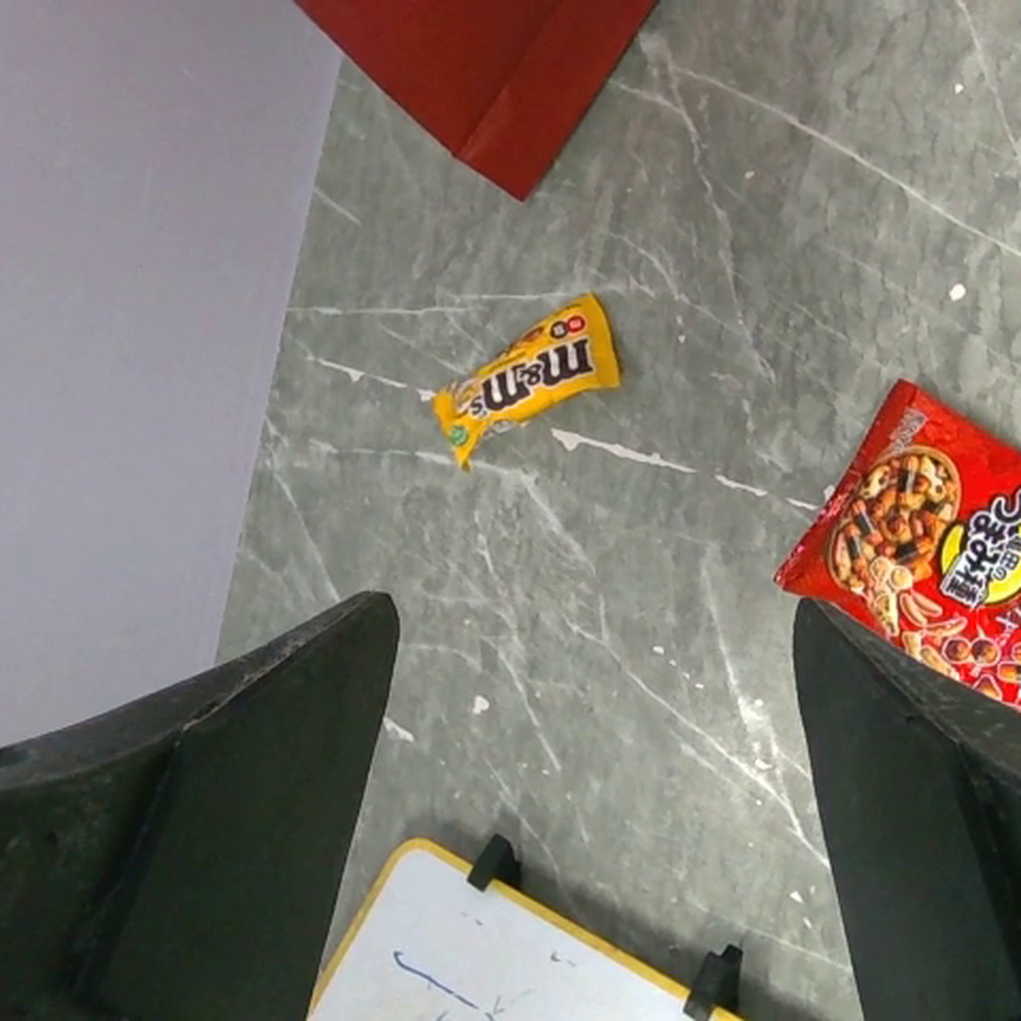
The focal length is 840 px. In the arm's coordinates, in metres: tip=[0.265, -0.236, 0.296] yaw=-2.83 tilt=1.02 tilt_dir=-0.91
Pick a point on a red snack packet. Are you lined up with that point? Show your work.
Red snack packet: pixel (1007, 583)
Where the gripper would land, going straight down: (918, 589)
Offset right in the picture ≈ 0.037 m
Offset up in the picture ≈ 0.003 m
Picture right, in the arm's axes = (cos(yaw), sin(yaw)) = (cos(-2.83), sin(-2.83)) = (-0.952, -0.307)
Picture up, in the arm's axes = (-sin(yaw), cos(yaw)) = (0.307, -0.952)
Move = offset right × picture right + offset up × picture up = 0.037 × (-0.952, -0.307) + 0.003 × (0.307, -0.952) = (-0.034, -0.014) m
New position = tip + move = (0.265, -0.236) + (-0.034, -0.014) = (0.231, -0.250) m
Distance to move = √((-0.034)² + (-0.014)²) = 0.037 m
Lined up (within 0.02 m)? 0.037 ≥ 0.02, so no
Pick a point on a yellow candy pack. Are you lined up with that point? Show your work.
Yellow candy pack: pixel (564, 360)
Where the gripper would land, going straight down: (918, 589)
Offset right in the picture ≈ -0.193 m
Offset up in the picture ≈ 0.127 m
Picture right, in the arm's axes = (cos(yaw), sin(yaw)) = (cos(-2.83), sin(-2.83)) = (-0.952, -0.307)
Picture up, in the arm's axes = (-sin(yaw), cos(yaw)) = (0.307, -0.952)
Move = offset right × picture right + offset up × picture up = -0.193 × (-0.952, -0.307) + 0.127 × (0.307, -0.952) = (0.223, -0.062) m
New position = tip + move = (0.265, -0.236) + (0.223, -0.062) = (0.488, -0.298) m
Distance to move = √(0.223² + (-0.062)²) = 0.231 m
Lined up (within 0.02 m)? 0.231 ≥ 0.02, so no
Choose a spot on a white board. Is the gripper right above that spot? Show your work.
White board: pixel (437, 947)
Where the gripper would land, going straight down: (918, 589)
Offset right in the picture ≈ -0.268 m
Offset up in the picture ≈ -0.211 m
Picture right, in the arm's axes = (cos(yaw), sin(yaw)) = (cos(-2.83), sin(-2.83)) = (-0.952, -0.307)
Picture up, in the arm's axes = (-sin(yaw), cos(yaw)) = (0.307, -0.952)
Move = offset right × picture right + offset up × picture up = -0.268 × (-0.952, -0.307) + (-0.211) × (0.307, -0.952) = (0.190, 0.283) m
New position = tip + move = (0.265, -0.236) + (0.190, 0.283) = (0.455, 0.047) m
Distance to move = √(0.190² + 0.283²) = 0.341 m
Lined up (within 0.02 m)? 0.341 ≥ 0.02, so no
